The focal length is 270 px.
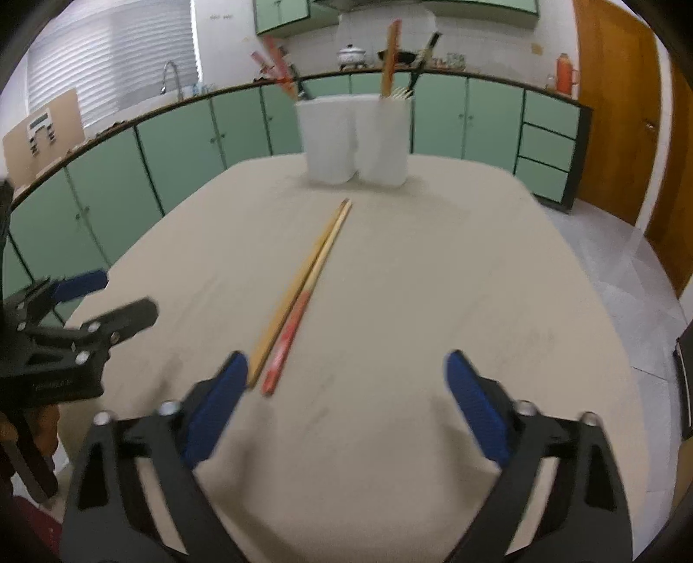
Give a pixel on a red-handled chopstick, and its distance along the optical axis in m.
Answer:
(288, 336), 0.166 m

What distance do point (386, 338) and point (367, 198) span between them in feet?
0.670

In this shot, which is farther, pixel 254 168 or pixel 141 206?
pixel 141 206

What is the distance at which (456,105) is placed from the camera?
1296 millimetres

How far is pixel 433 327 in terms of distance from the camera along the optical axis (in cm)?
16.8

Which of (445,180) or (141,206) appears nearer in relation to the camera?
(445,180)

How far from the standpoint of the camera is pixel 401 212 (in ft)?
0.927

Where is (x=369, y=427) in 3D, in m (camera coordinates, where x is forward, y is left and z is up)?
(0.123, -0.011, -0.074)

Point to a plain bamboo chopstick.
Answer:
(299, 282)

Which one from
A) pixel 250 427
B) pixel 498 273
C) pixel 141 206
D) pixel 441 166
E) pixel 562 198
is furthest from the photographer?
pixel 562 198

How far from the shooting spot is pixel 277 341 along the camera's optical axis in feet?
0.547

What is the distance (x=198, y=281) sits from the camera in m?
0.219

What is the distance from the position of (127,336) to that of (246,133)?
181.0 centimetres

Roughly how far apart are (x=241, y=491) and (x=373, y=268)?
18.2 centimetres

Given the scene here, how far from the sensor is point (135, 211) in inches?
41.33

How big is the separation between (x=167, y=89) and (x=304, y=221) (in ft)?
6.652

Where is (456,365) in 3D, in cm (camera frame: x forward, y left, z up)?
(9.9, -4.4, -3.3)

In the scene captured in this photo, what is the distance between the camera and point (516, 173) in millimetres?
1365

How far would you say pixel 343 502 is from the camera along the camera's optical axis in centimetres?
9.4
